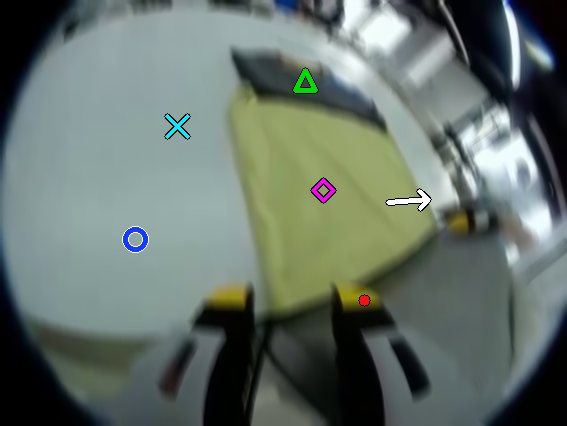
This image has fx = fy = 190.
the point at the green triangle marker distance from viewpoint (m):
0.294
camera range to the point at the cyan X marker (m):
0.146
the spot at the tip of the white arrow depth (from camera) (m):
0.345
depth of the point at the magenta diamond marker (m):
0.192
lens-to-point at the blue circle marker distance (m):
0.097
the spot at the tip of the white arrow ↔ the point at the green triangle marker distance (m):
0.363
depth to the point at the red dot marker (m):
0.084
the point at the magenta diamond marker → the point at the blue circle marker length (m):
0.176
